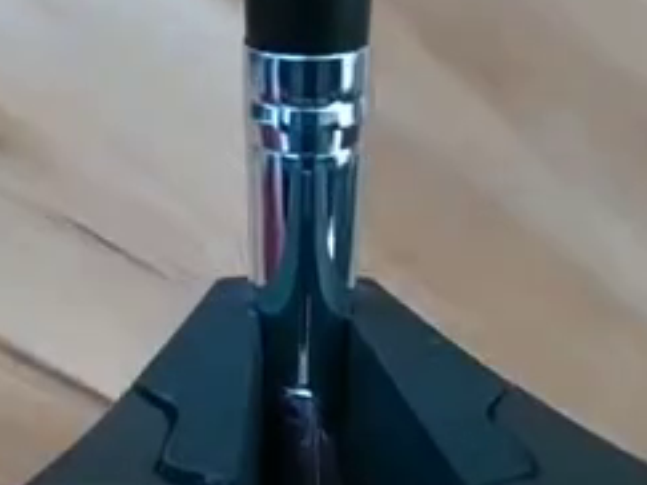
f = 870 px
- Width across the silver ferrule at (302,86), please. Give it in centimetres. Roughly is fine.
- 1 centimetre.
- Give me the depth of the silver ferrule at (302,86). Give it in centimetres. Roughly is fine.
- 9 centimetres.
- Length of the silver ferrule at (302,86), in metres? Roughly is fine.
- 0.03 metres.
